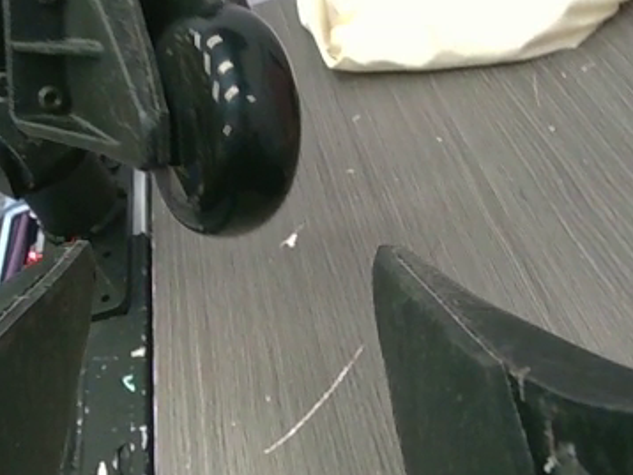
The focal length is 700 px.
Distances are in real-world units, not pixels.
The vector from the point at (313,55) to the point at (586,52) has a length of 8 inches.
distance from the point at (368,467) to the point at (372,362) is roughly 2 inches
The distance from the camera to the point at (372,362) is 16 inches.
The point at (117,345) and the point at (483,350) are 15 inches apart.
